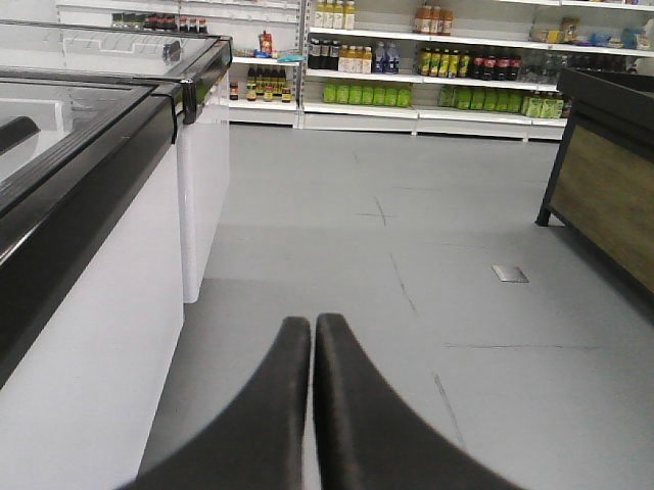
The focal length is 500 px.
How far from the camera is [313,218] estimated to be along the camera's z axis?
240.5cm

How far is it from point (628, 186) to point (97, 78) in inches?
73.08

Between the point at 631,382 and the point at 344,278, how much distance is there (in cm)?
96.1

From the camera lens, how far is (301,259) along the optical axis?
2040 mm

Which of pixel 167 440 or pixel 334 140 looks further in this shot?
pixel 334 140

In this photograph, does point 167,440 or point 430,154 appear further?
point 430,154

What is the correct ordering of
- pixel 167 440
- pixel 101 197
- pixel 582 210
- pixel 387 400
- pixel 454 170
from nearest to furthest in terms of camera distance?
pixel 387 400
pixel 101 197
pixel 167 440
pixel 582 210
pixel 454 170

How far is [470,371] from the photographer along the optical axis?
1.51 meters

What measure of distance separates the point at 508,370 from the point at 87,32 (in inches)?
63.60

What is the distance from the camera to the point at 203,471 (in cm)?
6.0

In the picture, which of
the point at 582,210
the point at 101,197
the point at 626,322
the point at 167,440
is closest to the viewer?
the point at 101,197

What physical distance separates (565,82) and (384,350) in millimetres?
1484

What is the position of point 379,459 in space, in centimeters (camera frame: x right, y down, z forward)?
(0.8, 3.0, 6.4)

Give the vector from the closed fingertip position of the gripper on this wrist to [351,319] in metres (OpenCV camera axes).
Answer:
(0.122, 0.293, 1.574)

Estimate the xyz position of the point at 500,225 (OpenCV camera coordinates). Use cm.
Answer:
(91.3, 1.0, 249.4)

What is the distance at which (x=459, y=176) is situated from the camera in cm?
313.5

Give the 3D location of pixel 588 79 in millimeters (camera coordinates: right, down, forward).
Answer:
(1097, -579, 2042)

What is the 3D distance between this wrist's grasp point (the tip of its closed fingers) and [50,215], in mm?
351

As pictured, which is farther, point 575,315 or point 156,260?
point 575,315

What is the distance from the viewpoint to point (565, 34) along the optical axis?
388.3 cm

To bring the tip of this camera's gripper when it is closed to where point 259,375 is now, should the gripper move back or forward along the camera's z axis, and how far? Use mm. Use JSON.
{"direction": "back", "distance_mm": 32}

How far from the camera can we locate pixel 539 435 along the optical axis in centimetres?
130.4

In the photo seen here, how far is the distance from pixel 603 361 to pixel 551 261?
65.4 cm

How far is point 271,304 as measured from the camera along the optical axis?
1736 millimetres

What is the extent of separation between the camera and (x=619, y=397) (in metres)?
1.45

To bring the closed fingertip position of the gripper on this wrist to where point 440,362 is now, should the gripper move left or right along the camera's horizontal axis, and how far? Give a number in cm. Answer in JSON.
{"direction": "right", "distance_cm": 38.0}

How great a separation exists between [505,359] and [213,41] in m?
1.32
